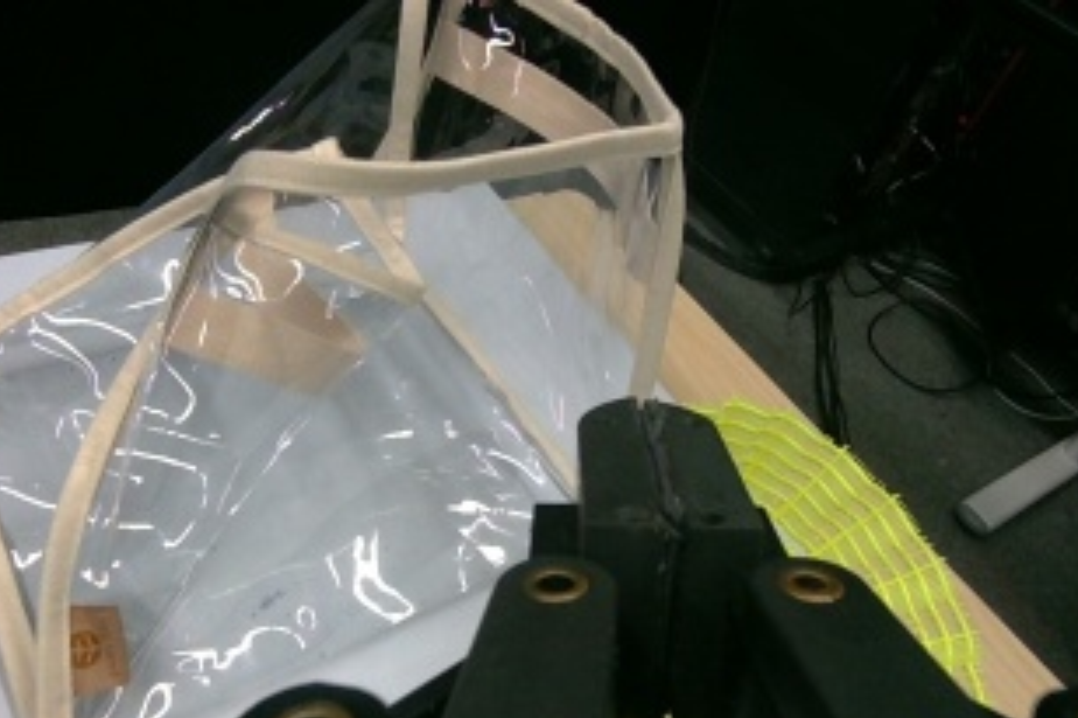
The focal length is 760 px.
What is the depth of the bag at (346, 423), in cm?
34.6
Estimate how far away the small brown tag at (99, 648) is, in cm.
27.1
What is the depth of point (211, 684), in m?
0.296
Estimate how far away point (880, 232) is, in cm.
175.5
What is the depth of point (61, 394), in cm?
35.9
